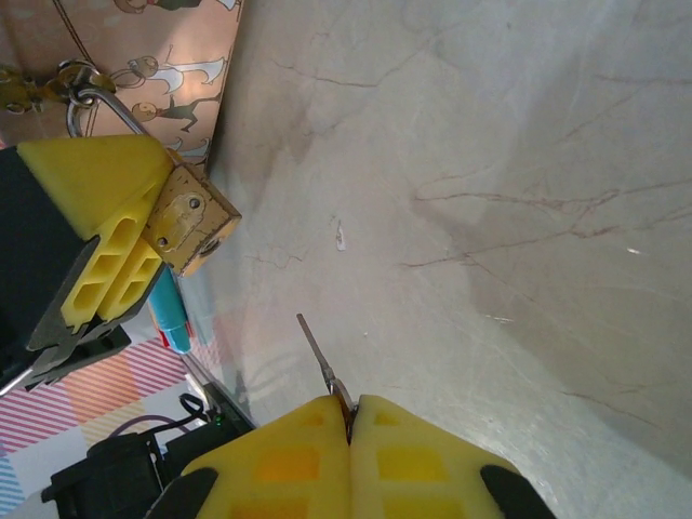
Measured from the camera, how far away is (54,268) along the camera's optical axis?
0.119m

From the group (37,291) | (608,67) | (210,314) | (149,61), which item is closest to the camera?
(608,67)

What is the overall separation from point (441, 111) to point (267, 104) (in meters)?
0.092

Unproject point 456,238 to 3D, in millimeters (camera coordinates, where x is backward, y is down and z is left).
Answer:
(-102, -5, -28)

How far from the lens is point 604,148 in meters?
0.069

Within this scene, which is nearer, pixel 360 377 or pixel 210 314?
pixel 360 377

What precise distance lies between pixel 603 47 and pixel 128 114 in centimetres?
15.4

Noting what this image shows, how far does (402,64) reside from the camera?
0.329 ft

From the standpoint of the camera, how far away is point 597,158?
70 mm

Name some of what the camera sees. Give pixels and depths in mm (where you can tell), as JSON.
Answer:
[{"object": "padlock", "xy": [193, 222], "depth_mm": 136}, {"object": "key", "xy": [316, 348]}]

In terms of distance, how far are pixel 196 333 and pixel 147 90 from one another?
0.356 meters

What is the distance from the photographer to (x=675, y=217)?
63mm

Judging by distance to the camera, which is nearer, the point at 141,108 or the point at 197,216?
the point at 197,216

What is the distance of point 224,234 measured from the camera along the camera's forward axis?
140 mm

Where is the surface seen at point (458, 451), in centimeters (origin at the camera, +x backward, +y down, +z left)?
(-6.8, 3.1, -1.9)

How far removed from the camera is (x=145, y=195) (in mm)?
132

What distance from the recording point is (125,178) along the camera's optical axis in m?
0.130

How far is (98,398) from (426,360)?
0.657 m
